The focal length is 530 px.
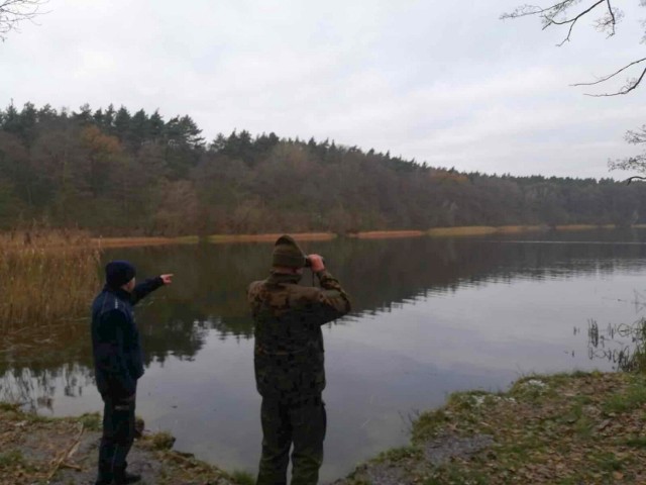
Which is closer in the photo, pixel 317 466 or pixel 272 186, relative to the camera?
pixel 317 466

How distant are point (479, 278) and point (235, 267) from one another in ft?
44.4

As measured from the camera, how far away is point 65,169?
52250 millimetres

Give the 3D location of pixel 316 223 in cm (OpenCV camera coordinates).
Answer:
(-86, -246, 6931)

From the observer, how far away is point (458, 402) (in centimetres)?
714

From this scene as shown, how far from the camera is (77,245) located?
14141 mm

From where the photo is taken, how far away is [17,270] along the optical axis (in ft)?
40.4

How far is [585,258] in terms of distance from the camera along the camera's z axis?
38531 millimetres

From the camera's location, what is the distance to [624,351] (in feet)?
37.2

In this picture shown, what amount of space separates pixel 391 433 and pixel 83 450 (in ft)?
12.4

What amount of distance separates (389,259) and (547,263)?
1050 centimetres

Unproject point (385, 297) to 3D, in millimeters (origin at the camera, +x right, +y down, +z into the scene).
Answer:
(2408, 2134, 20422)

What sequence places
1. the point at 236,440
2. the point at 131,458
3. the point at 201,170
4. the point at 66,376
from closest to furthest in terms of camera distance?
the point at 131,458 → the point at 236,440 → the point at 66,376 → the point at 201,170

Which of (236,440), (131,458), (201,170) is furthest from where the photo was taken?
(201,170)

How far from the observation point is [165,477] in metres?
4.77

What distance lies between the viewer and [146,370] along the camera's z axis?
10227mm

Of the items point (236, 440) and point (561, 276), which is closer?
point (236, 440)

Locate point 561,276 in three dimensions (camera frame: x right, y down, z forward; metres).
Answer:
(12.39, 1.76, 27.33)

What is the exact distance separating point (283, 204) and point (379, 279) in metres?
45.0

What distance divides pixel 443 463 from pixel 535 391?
2.93 metres

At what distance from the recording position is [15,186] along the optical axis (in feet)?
168

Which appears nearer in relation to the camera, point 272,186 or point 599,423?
point 599,423

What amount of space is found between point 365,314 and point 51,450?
12039 millimetres
